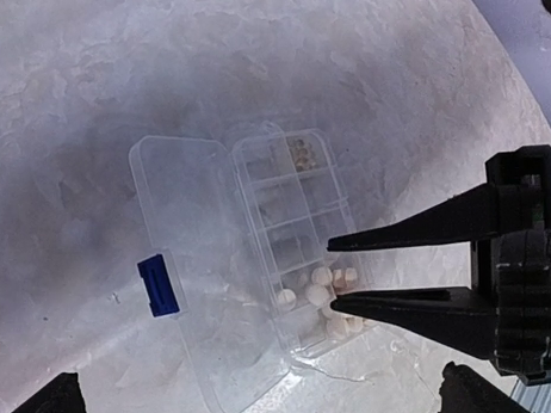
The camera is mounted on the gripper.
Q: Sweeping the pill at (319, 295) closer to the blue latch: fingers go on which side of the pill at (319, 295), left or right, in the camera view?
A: right
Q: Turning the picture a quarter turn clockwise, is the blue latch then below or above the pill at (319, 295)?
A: above
